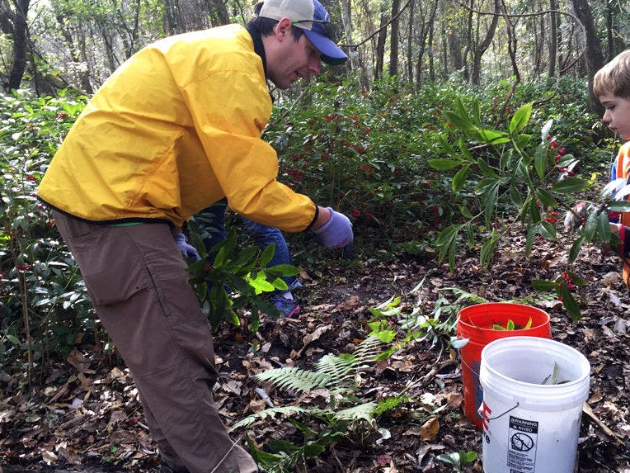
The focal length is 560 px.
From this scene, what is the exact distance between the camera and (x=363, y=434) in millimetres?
2588

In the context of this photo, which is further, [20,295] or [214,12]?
[214,12]

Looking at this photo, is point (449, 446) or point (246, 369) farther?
point (246, 369)

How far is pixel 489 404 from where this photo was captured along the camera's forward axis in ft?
7.18

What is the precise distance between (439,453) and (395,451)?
0.20 metres

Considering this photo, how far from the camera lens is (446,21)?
60.0ft

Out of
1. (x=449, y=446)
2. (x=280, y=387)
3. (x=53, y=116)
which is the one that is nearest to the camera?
(x=449, y=446)

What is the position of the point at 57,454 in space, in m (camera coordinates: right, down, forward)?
(-1.21, 1.03, 2.74)

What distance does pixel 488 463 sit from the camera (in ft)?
7.49

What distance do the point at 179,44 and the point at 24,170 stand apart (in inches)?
69.0

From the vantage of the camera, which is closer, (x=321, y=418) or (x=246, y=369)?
(x=321, y=418)

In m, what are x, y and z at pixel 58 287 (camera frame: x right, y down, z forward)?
(-1.48, 0.29, 3.33)

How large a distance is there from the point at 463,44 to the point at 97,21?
11.6 metres

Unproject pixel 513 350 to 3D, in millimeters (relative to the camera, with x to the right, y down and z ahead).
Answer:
(843, 483, 2347)

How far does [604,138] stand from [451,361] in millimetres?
6257

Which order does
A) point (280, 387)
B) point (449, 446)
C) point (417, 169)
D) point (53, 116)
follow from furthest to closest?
1. point (417, 169)
2. point (53, 116)
3. point (280, 387)
4. point (449, 446)

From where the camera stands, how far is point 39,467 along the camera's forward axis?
8.57 feet

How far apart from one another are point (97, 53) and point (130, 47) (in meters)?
12.7

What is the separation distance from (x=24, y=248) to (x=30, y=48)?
658 cm

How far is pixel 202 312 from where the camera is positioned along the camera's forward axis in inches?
84.6

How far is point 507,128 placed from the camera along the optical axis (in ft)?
6.09

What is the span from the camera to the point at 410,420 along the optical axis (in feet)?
8.94

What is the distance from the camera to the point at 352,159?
498cm
